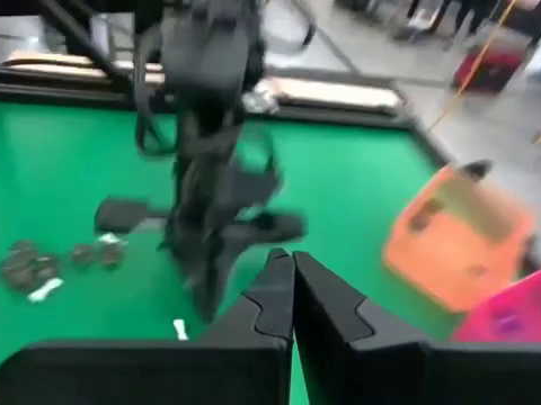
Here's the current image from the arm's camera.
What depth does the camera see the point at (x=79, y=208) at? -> 16.1 in
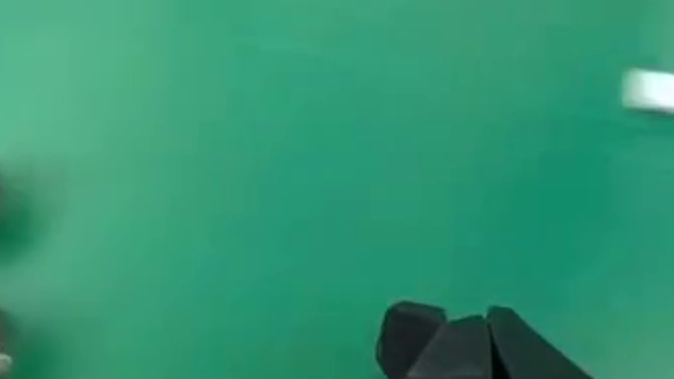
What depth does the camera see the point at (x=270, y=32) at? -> 6.6 in
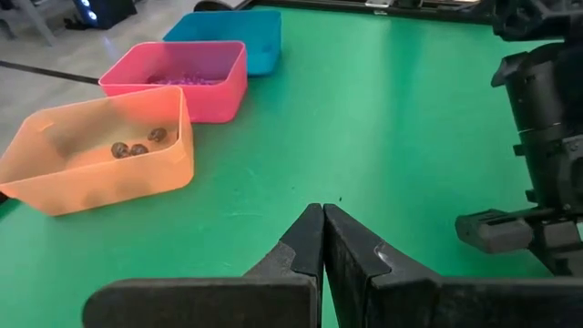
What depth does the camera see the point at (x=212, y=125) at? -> 16.8 in
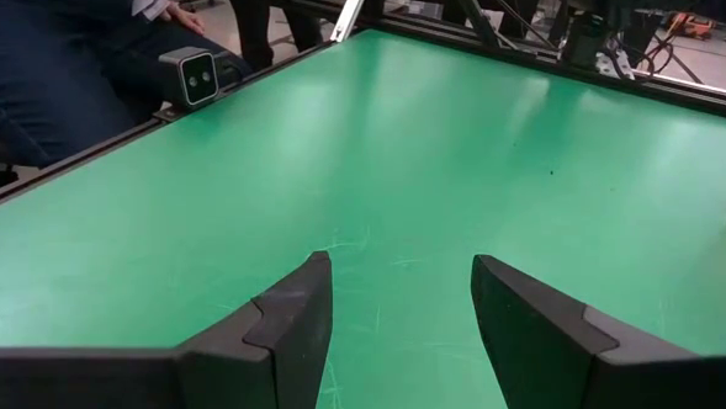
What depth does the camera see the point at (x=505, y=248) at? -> 12.0 in
